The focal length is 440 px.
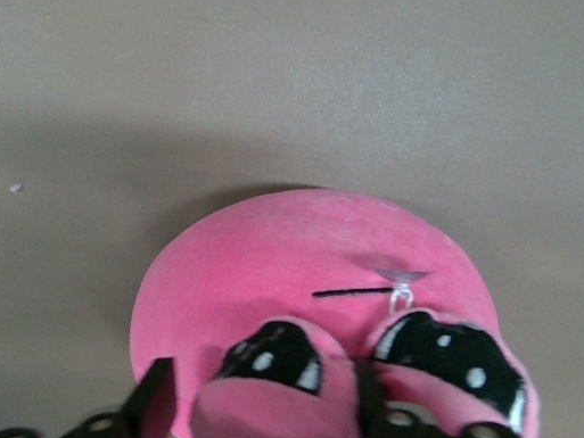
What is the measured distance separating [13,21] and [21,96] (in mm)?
42

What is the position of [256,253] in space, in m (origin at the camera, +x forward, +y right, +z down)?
(0.174, -0.014, 0.013)

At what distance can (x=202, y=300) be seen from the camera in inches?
6.62

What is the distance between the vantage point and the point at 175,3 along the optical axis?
0.831 feet

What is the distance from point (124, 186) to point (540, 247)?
0.277 m

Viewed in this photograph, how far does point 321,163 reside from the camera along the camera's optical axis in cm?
27.8

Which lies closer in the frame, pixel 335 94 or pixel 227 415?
pixel 227 415

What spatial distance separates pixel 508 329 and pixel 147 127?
10.95 inches

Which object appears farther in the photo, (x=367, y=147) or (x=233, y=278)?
(x=367, y=147)

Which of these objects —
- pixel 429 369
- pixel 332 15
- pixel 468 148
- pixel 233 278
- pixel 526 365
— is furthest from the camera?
pixel 526 365

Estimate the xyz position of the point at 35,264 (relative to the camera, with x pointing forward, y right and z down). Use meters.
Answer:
(0.282, -0.165, 0.029)

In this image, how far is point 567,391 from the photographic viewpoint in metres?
0.324

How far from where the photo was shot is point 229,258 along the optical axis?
0.579 feet

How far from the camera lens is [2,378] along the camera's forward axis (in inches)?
11.70

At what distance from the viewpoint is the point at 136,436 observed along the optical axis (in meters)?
0.118

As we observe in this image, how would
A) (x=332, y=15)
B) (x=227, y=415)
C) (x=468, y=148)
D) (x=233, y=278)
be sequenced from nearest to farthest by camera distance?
(x=227, y=415) → (x=233, y=278) → (x=332, y=15) → (x=468, y=148)

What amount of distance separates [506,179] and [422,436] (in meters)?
0.223

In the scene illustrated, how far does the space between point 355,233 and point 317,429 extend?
0.091 m

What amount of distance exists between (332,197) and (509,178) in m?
0.139

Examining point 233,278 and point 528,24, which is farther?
point 528,24

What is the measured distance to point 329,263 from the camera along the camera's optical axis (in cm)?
16.7

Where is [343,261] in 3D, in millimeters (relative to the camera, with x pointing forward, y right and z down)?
(168, 19, 16)

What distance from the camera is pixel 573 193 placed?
0.291 metres
